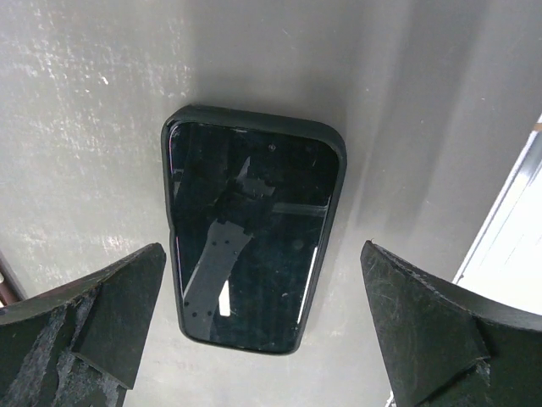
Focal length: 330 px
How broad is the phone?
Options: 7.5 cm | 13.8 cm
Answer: 7.5 cm
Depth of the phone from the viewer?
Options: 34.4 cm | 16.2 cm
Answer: 16.2 cm
